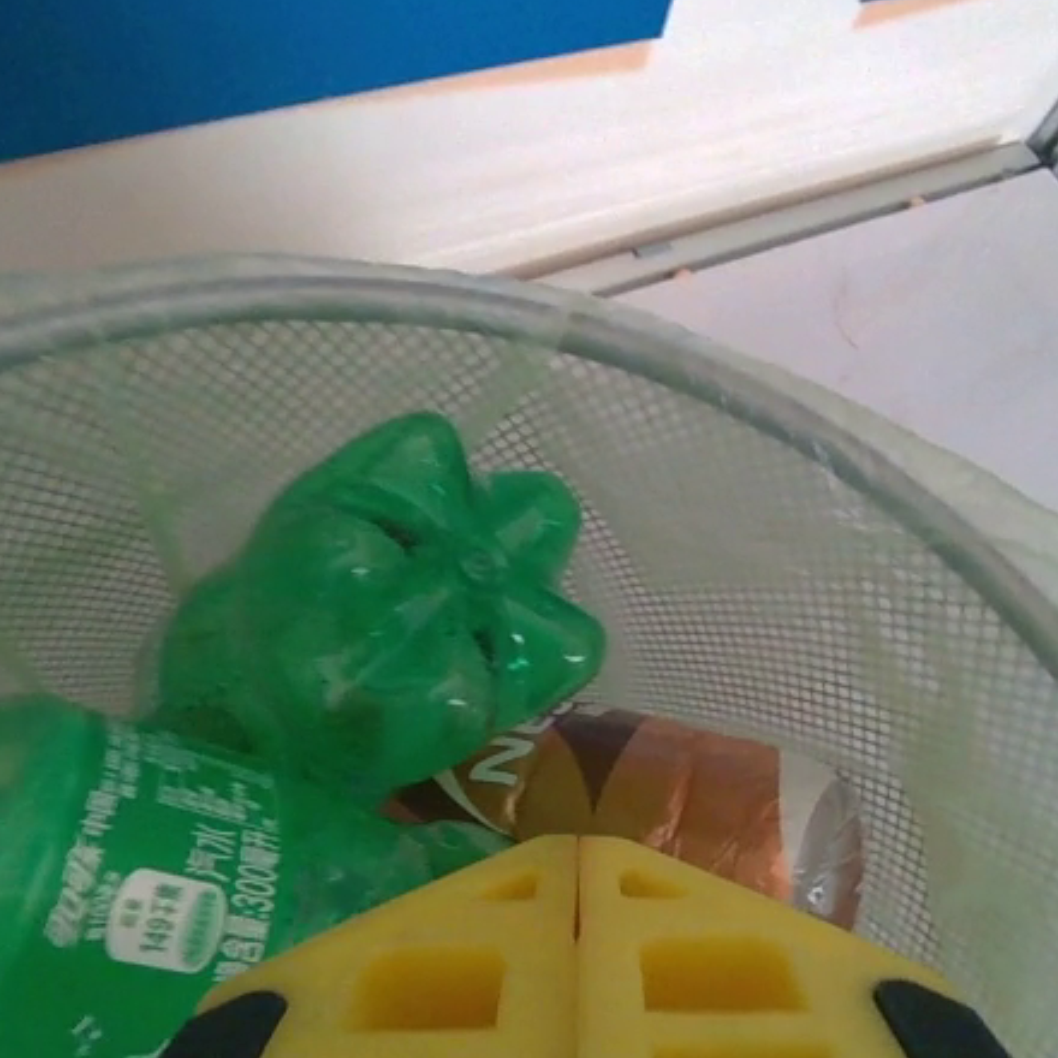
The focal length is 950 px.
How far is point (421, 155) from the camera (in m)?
0.439
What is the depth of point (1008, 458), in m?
0.540
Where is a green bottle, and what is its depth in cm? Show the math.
Position in the image: (388, 623)
Edges: (291, 485), (454, 763)
Apparent span = √((454 − 291)² + (763 − 485)²) = 322 px
Actual span ≈ 5.3 cm
Depth = focal length × actual span ÷ apparent span = 950 × 5.3 ÷ 322 = 15.6 cm
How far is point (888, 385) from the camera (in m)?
0.548
